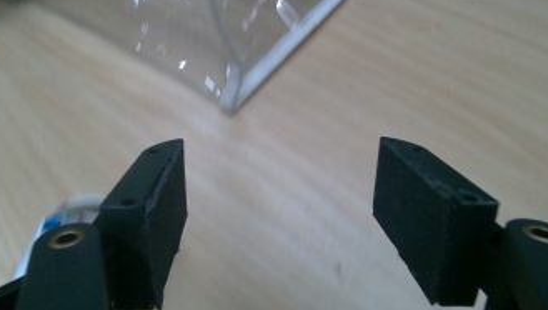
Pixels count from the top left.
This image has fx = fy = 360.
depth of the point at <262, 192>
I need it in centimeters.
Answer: 18.7 cm
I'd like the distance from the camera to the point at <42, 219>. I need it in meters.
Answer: 0.173 m
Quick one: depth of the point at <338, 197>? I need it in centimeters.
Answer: 18.8 cm
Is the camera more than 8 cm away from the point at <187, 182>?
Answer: Yes
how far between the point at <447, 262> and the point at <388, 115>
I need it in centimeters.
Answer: 15.8 cm
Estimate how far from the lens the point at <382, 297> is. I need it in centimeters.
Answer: 16.0 cm
